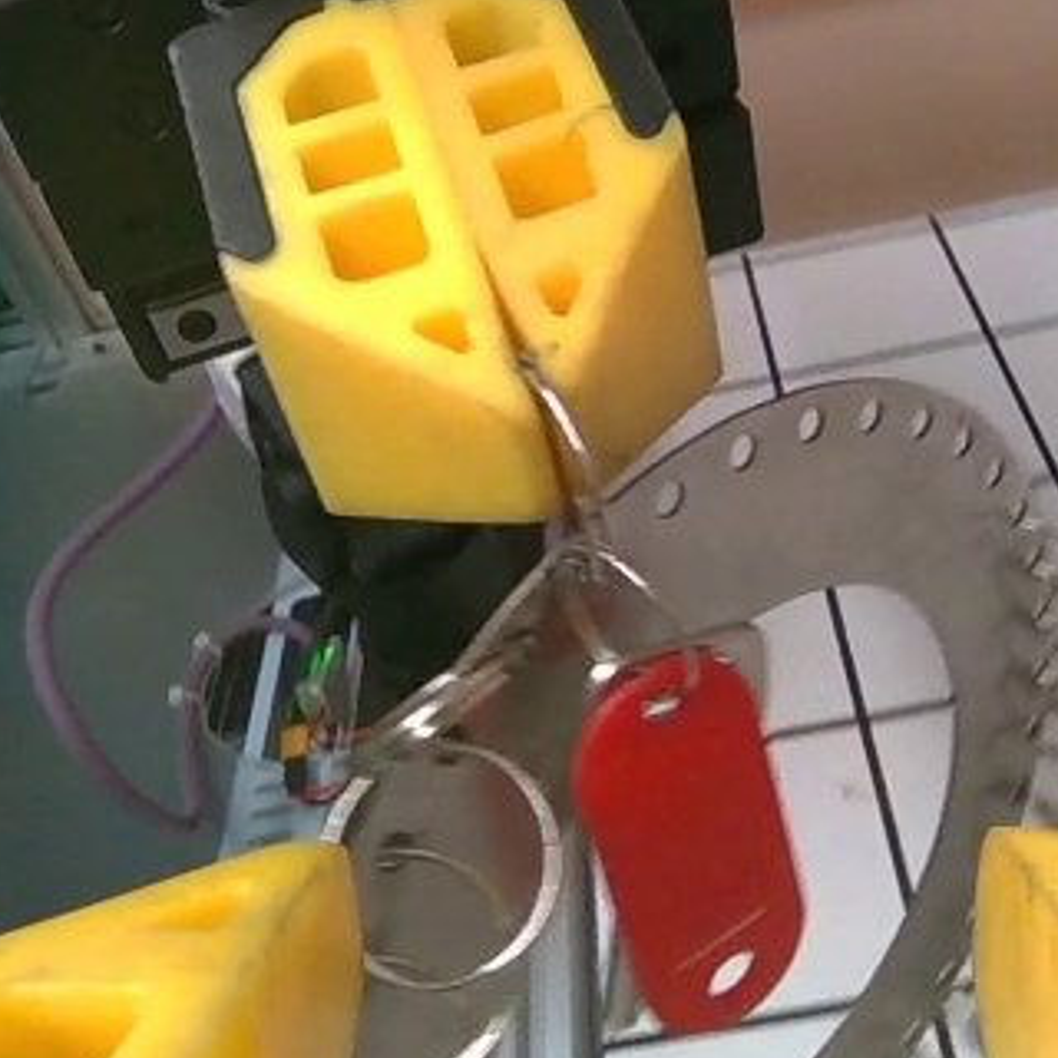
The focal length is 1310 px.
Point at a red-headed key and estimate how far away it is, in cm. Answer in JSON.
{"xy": [692, 831], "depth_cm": 12.6}
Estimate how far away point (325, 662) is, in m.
0.52
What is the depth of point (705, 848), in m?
0.13
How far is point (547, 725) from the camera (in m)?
0.13
